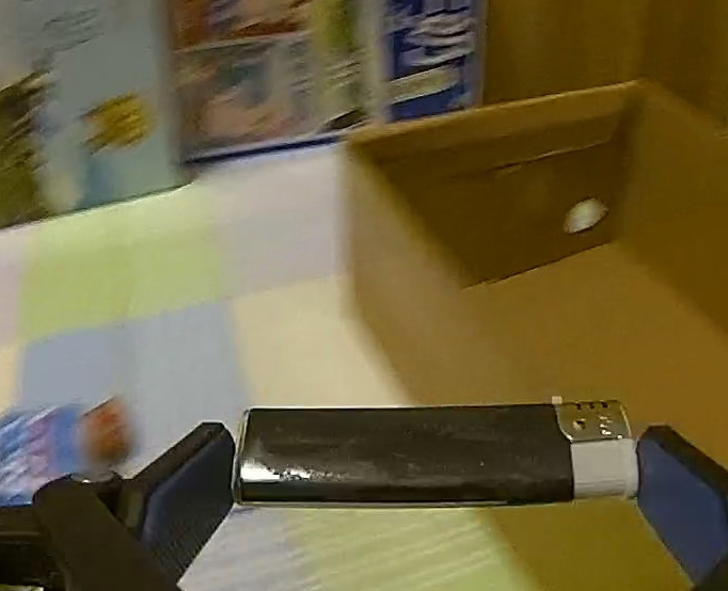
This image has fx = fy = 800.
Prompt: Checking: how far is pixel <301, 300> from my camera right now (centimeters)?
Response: 53 cm

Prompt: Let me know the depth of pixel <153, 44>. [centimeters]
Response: 56 cm

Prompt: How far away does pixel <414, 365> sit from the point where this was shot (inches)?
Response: 16 in

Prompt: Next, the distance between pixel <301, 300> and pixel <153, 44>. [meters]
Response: 0.23 m

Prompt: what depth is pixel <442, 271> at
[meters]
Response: 0.33 m

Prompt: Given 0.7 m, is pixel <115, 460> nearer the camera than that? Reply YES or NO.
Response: YES

